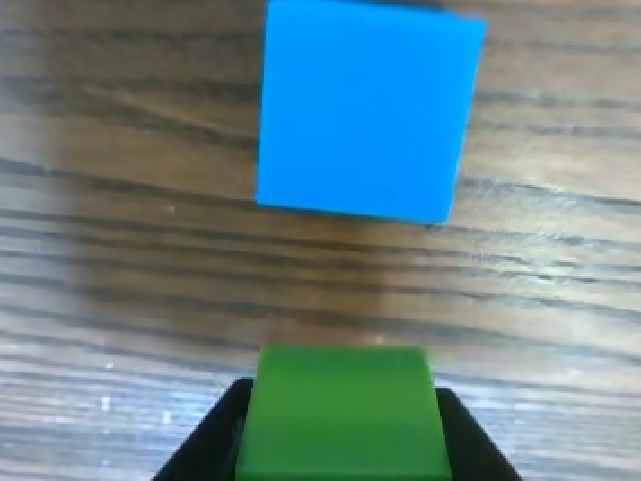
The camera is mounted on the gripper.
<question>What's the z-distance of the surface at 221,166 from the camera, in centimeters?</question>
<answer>10.4 cm</answer>
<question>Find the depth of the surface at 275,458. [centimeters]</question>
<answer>7.4 cm</answer>
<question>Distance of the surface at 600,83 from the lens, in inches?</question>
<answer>3.8 in</answer>
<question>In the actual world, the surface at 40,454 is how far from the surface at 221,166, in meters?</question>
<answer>0.080 m</answer>
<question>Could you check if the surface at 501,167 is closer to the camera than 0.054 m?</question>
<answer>No</answer>
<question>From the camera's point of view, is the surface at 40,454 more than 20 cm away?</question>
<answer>No</answer>
